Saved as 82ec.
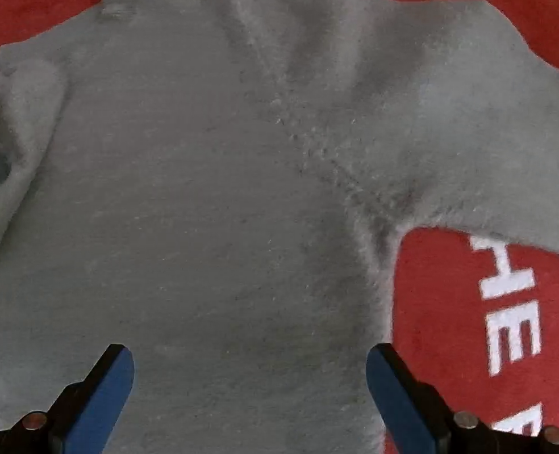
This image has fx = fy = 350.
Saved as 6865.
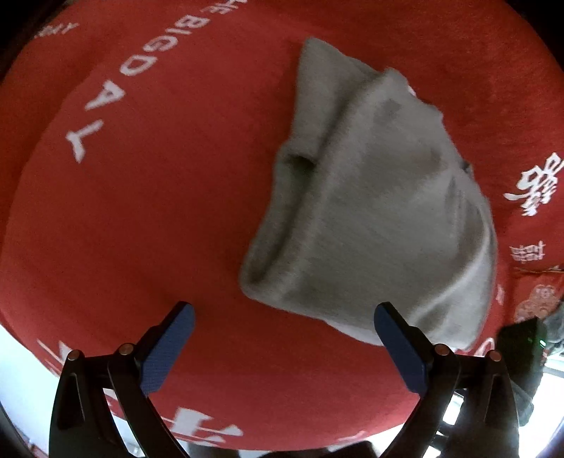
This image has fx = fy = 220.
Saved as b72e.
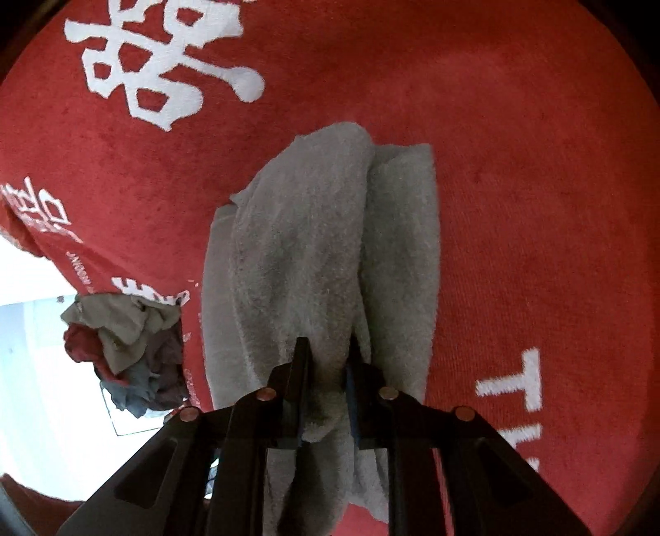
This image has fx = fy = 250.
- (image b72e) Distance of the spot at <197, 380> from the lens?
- roughly 71.7 cm
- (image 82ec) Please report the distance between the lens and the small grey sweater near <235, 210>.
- roughly 14.4 cm
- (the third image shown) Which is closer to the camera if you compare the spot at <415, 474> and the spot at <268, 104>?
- the spot at <415, 474>
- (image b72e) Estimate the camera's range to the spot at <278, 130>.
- roughly 18.6 cm
